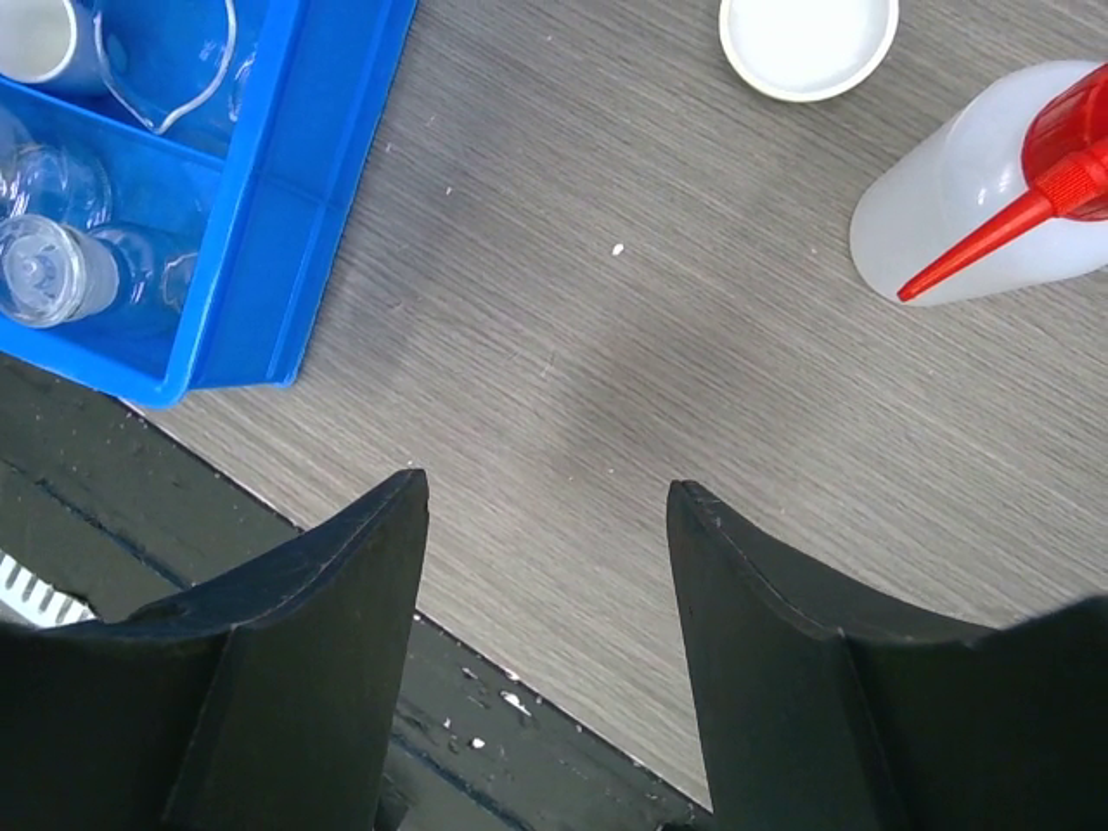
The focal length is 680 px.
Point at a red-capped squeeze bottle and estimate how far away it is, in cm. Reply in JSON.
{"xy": [979, 182], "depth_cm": 17.8}
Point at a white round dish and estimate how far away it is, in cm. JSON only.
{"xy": [807, 38], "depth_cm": 26.6}
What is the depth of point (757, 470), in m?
0.294
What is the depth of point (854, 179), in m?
0.279
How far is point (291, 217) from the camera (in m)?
0.268
